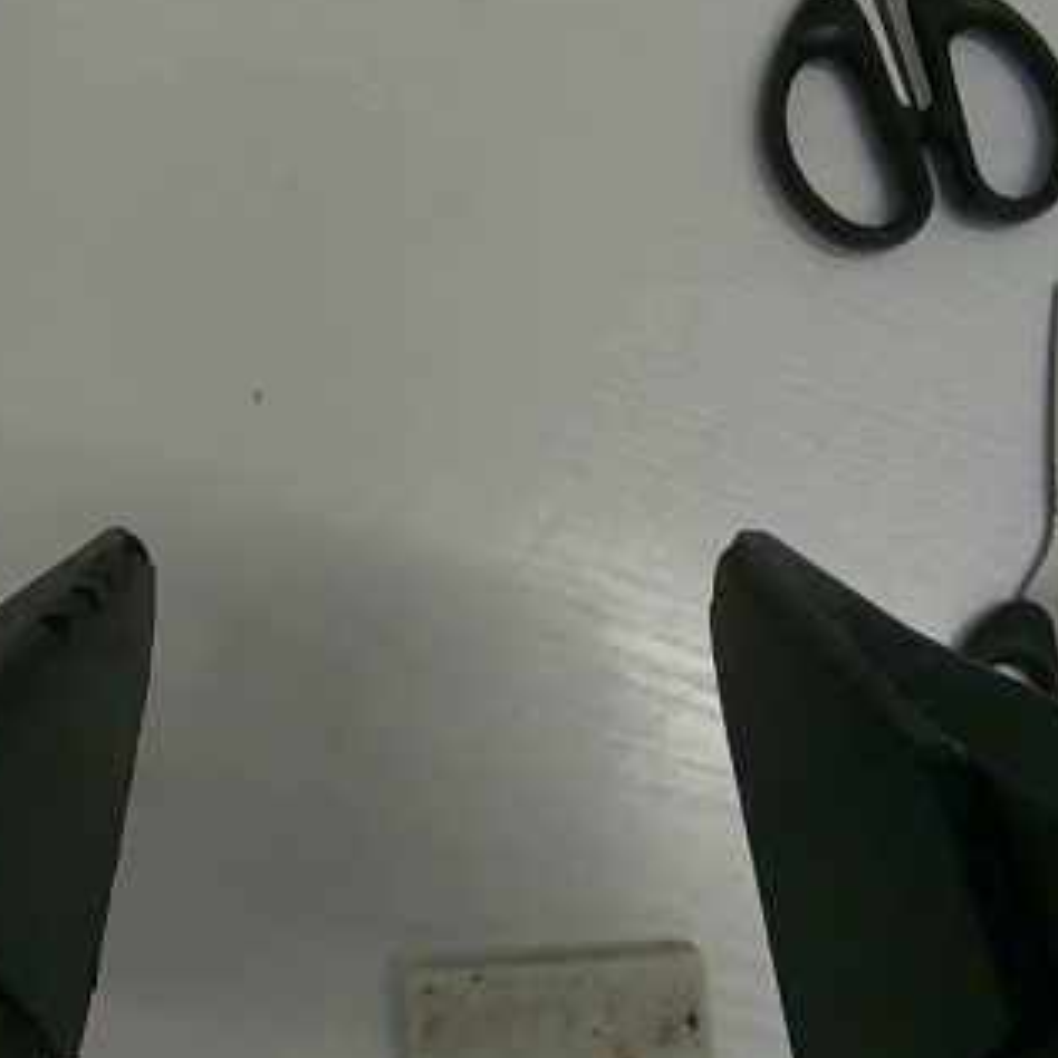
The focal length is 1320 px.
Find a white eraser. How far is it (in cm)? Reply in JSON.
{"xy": [557, 1016], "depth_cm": 23.2}
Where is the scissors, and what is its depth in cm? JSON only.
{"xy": [909, 88], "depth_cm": 27.5}
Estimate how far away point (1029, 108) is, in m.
0.277
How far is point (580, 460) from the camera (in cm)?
26.4
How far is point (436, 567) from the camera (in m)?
0.260
